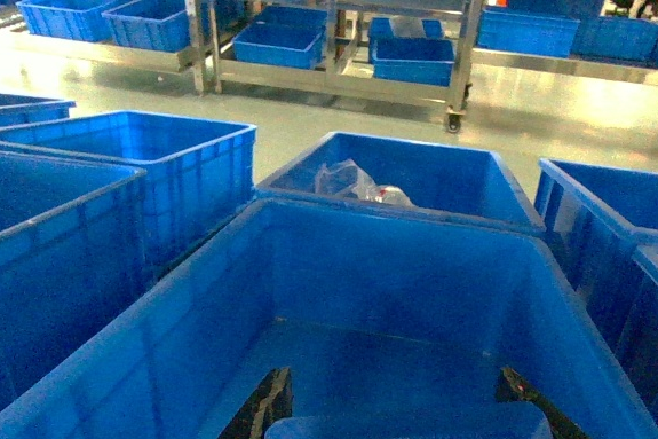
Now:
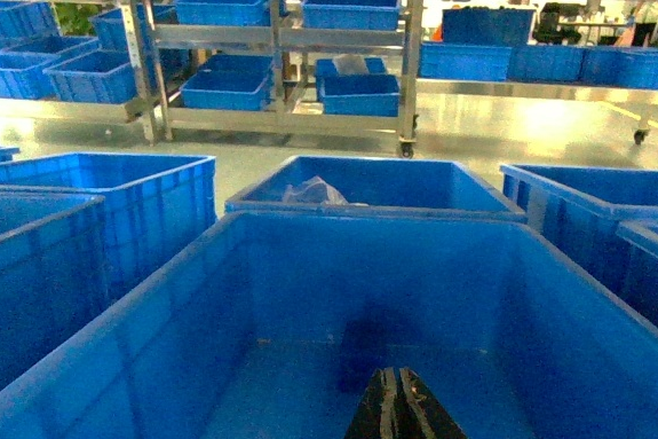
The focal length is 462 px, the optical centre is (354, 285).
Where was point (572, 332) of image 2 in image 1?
[559, 359]
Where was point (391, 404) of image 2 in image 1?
on the gripper
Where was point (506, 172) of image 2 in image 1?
[543, 168]
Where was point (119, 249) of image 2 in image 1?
[157, 217]
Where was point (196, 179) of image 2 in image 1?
[235, 149]
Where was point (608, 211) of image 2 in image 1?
[628, 233]
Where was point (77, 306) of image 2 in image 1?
[116, 272]
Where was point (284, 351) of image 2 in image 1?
[298, 332]
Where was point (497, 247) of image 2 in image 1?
[510, 257]
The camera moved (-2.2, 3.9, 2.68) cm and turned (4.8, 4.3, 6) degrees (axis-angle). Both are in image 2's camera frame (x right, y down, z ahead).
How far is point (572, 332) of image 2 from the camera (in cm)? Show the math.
Same point in image 1: (559, 359)
Lens distortion: small
With the camera's turn undone = (559, 359) rotated by (-4.8, -4.3, -6) degrees = (530, 376)
Disparity in y = 376 - 332 = 44 px
Pixels from centre = 376 - 285 = 91 px
Depth = (focal length · move down - pixels from centre · move ahead) / disparity = (462 · 3.9 - 91 · 2.68) / 44 = (1801.8 - 243.88) / 44 = 1557.92 / 44 = 35.4 cm
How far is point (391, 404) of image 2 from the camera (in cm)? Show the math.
Same point in image 1: it moves with the camera, so can't triangulate
Estimated depth ≈ 8.9 cm
